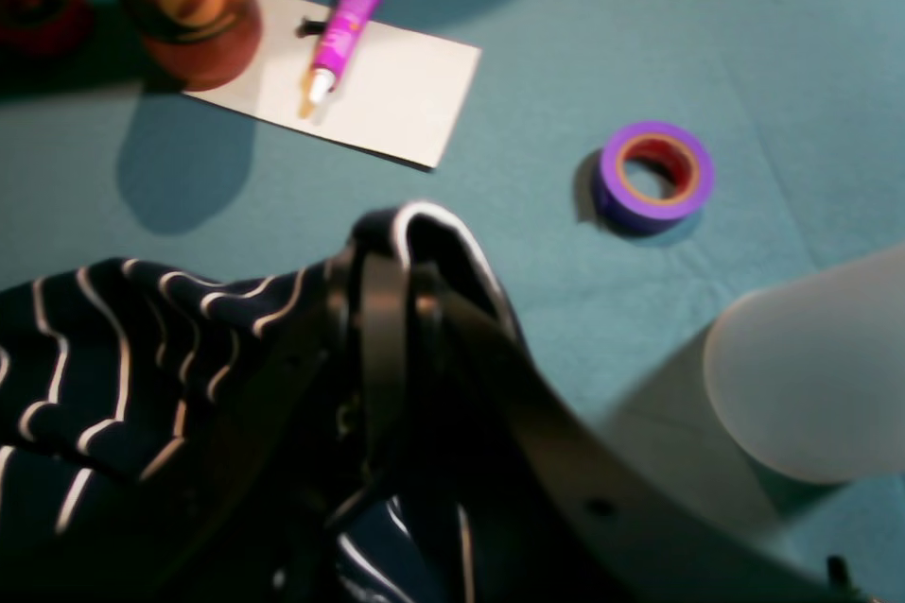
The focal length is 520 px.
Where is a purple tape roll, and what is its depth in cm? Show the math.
Pixel: (654, 143)
Edge pixels: (600, 161), (708, 195)
Size in the image = √((708 − 600)² + (195 − 161)²) = 113 px
Physical size ≈ 4.9 cm
Depth = focal length × physical size / size in the image = 520 × 4.9 / 113 = 22.5 cm
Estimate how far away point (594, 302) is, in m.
0.229
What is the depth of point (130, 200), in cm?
24.4
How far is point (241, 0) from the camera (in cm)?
23.3
